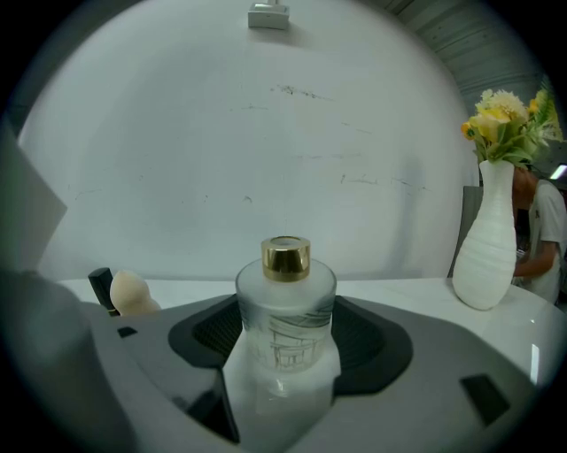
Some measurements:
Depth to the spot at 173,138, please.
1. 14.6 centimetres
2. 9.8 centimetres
1
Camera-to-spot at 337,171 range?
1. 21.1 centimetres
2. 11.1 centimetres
1
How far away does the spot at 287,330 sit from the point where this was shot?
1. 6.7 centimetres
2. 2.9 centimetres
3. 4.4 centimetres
1
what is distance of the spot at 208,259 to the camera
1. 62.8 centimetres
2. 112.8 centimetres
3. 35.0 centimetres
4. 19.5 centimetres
4
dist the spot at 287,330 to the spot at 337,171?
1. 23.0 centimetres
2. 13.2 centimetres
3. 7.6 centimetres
1
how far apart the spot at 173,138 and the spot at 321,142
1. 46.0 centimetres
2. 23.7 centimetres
2
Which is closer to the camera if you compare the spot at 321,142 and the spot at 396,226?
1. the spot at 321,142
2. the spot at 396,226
1
